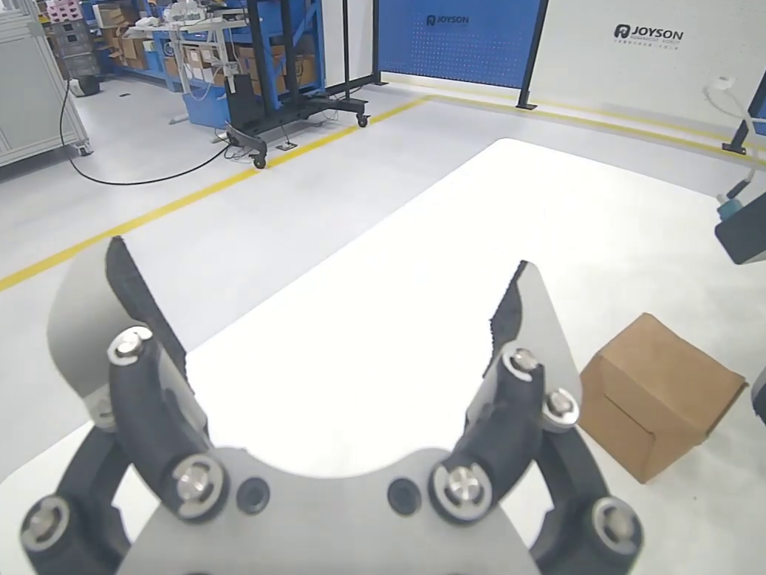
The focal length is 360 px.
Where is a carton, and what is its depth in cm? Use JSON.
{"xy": [657, 393], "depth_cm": 23.5}
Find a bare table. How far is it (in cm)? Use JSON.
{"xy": [547, 205], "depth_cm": 57.8}
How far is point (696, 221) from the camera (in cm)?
53.4
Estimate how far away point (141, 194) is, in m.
1.93
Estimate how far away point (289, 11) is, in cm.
227.1
